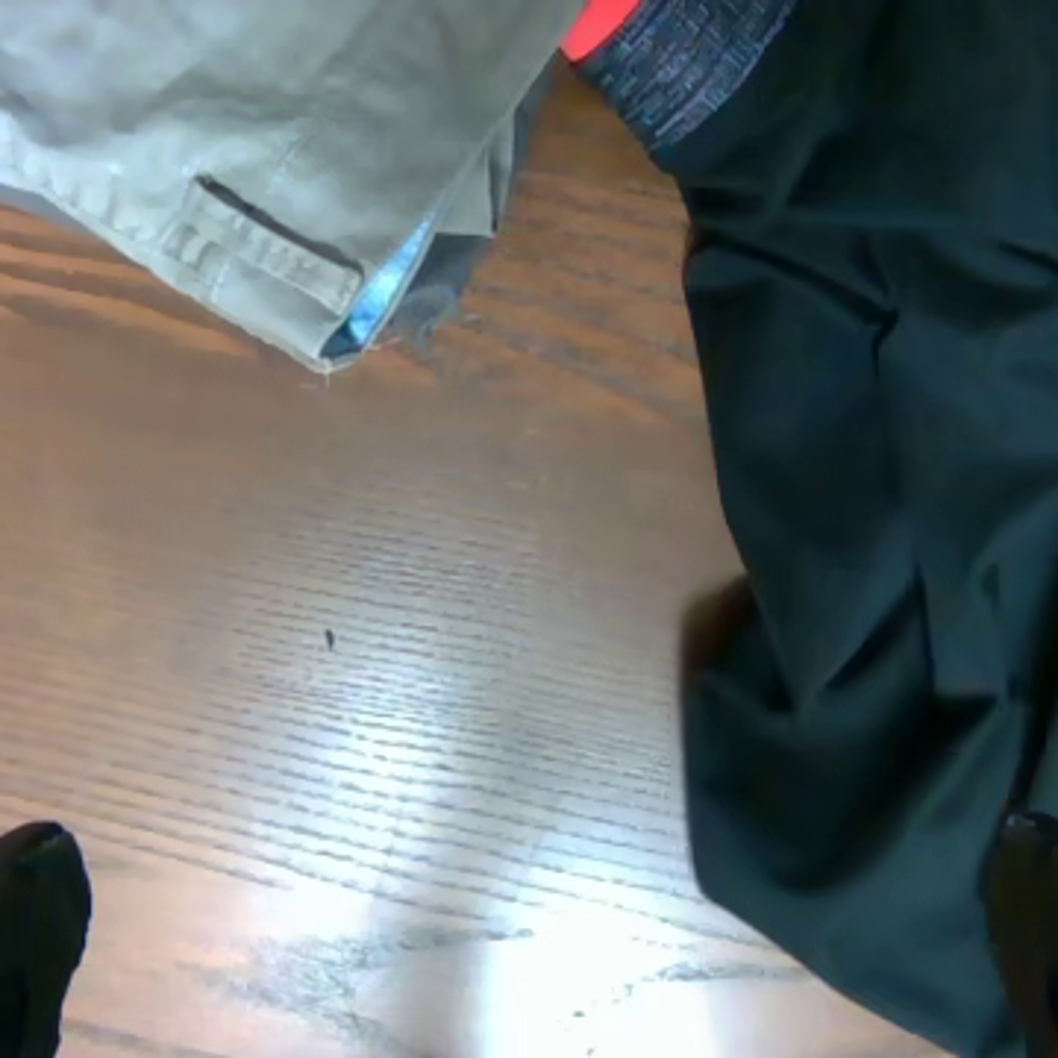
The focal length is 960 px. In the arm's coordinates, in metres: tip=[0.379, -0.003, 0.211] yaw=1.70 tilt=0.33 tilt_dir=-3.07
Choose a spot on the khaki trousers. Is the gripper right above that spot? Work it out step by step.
Khaki trousers: at (121, 121)
Where the gripper would land: (520, 547)
Gap right in the image ~ -0.098 m
Gap up in the image ~ 0.114 m
Image right, in the arm's axes = (cos(yaw), sin(yaw)) = (cos(1.70), sin(1.70)) = (-0.129, 0.992)
Image up, in the arm's axes = (-sin(yaw), cos(yaw)) = (-0.992, -0.129)
Move = gap right * image right + gap up * image up = -0.098 * (-0.129, 0.992) + 0.114 * (-0.992, -0.129) = (-0.100, -0.112) m
Target = tip + move = (0.379, -0.003) + (-0.100, -0.112) = (0.279, -0.115) m
Length of the move = sqrt((-0.100)**2 + (-0.112)**2) = 0.150 m
Lined up (within 0.02 m)? 0.150 >= 0.02, so no
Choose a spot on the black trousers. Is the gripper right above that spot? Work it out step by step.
Black trousers: at (1000, 442)
Where the gripper would land: (520, 547)
Gap right in the image ~ 0.152 m
Gap up in the image ~ 0.037 m
Image right, in the arm's axes = (cos(yaw), sin(yaw)) = (cos(1.70), sin(1.70)) = (-0.129, 0.992)
Image up, in the arm's axes = (-sin(yaw), cos(yaw)) = (-0.992, -0.129)
Move = gap right * image right + gap up * image up = 0.152 * (-0.129, 0.992) + 0.037 * (-0.992, -0.129) = (-0.056, 0.146) m
Target = tip + move = (0.379, -0.003) + (-0.056, 0.146) = (0.323, 0.143) m
Length of the move = sqrt((-0.056)**2 + 0.146**2) = 0.156 m
Lined up (within 0.02 m)? 0.156 >= 0.02, so no
